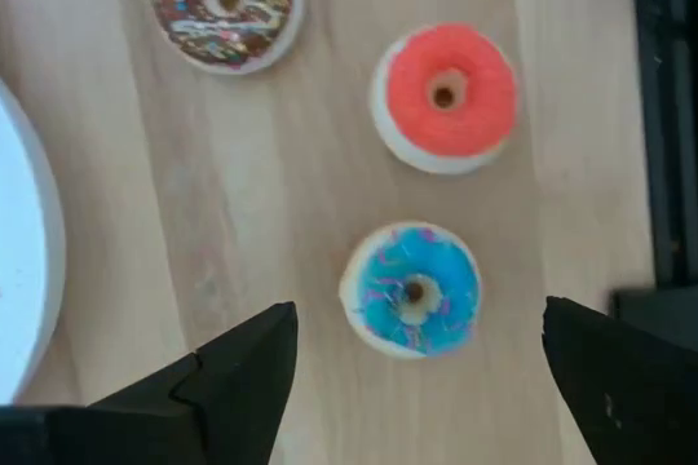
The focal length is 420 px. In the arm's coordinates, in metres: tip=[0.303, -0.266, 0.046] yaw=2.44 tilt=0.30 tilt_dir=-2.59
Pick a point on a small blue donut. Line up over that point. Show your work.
Small blue donut: pixel (410, 284)
Going straight down, the gripper lands at: (399, 287)
Gap right in the picture ≈ 0.004 m
Gap up in the picture ≈ 0.000 m
Picture right, in the arm's axes = (cos(yaw), sin(yaw)) = (cos(2.44), sin(2.44)) = (-0.764, 0.645)
Picture up, in the arm's axes = (-sin(yaw), cos(yaw)) = (-0.645, -0.764)
Move = gap right × picture right + gap up × picture up = 0.004 × (-0.764, 0.645) + 0.000 × (-0.645, -0.764) = (-0.003, 0.003) m
New position = tip + move = (0.303, -0.266) + (-0.003, 0.003) = (0.300, -0.263) m
Distance to move = √((-0.003)² + 0.003²) = 0.004 m
Already lined up (within 0.02 m)? 0.004 < 0.02, so yes
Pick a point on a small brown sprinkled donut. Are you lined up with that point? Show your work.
Small brown sprinkled donut: pixel (233, 34)
Going straight down, the gripper lands at: (399, 287)
Gap right in the picture ≈ -0.053 m
Gap up in the picture ≈ 0.082 m
Picture right, in the arm's axes = (cos(yaw), sin(yaw)) = (cos(2.44), sin(2.44)) = (-0.764, 0.645)
Picture up, in the arm's axes = (-sin(yaw), cos(yaw)) = (-0.645, -0.764)
Move = gap right × picture right + gap up × picture up = -0.053 × (-0.764, 0.645) + 0.082 × (-0.645, -0.764) = (-0.012, -0.097) m
New position = tip + move = (0.303, -0.266) + (-0.012, -0.097) = (0.291, -0.363) m
Distance to move = √((-0.012)² + (-0.097)²) = 0.098 m
Lined up (within 0.02 m)? 0.098 ≥ 0.02, so no
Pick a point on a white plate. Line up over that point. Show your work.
White plate: pixel (10, 212)
Going straight down, the gripper lands at: (399, 287)
Gap right in the picture ≈ -0.133 m
Gap up in the picture ≈ 0.025 m
Picture right, in the arm's axes = (cos(yaw), sin(yaw)) = (cos(2.44), sin(2.44)) = (-0.764, 0.645)
Picture up, in the arm's axes = (-sin(yaw), cos(yaw)) = (-0.645, -0.764)
Move = gap right × picture right + gap up × picture up = -0.133 × (-0.764, 0.645) + 0.025 × (-0.645, -0.764) = (0.085, -0.105) m
New position = tip + move = (0.303, -0.266) + (0.085, -0.105) = (0.388, -0.371) m
Distance to move = √(0.085² + (-0.105)²) = 0.135 m
Already lined up (within 0.02 m)? 0.135 ≥ 0.02, so no
